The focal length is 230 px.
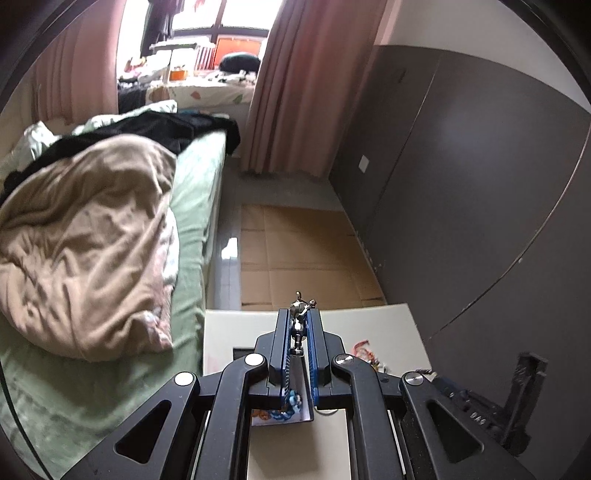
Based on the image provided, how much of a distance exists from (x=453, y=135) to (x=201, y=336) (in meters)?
1.023

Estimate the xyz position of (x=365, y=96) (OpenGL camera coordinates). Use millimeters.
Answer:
(448, 1044, -1168)

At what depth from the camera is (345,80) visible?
1090mm

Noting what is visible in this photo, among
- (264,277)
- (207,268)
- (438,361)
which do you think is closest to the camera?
(207,268)

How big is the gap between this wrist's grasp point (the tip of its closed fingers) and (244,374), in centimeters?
6.3

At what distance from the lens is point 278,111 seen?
4.009ft

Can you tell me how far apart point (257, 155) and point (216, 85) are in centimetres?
59.6

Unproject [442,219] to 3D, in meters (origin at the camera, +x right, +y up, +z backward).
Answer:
(0.558, 0.141, -0.736)

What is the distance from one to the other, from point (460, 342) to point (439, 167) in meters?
0.670

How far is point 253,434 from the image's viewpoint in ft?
0.836

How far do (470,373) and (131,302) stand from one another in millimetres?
960

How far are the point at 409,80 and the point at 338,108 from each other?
550 mm

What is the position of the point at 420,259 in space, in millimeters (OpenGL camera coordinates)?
(514, -11, -854)

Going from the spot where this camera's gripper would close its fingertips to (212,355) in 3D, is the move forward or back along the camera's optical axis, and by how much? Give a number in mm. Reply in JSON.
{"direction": "forward", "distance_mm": 195}

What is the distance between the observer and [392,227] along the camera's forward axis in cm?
104.1

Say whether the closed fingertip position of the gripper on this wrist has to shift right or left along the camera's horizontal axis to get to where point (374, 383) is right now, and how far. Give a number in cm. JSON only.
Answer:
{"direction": "right", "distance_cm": 2.6}

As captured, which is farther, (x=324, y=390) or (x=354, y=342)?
(x=354, y=342)

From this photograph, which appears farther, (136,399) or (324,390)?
(136,399)

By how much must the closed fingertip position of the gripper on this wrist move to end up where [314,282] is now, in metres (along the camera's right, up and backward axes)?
(0.079, -0.087, -0.915)

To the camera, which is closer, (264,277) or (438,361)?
(438,361)

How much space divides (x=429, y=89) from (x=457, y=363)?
3.737 feet

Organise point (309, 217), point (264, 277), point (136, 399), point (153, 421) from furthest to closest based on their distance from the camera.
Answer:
1. point (309, 217)
2. point (264, 277)
3. point (136, 399)
4. point (153, 421)

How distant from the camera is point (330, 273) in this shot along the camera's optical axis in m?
1.107

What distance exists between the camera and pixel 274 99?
1141 mm

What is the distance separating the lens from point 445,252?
723 millimetres

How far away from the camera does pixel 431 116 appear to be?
715 mm

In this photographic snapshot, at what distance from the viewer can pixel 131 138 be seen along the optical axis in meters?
0.427
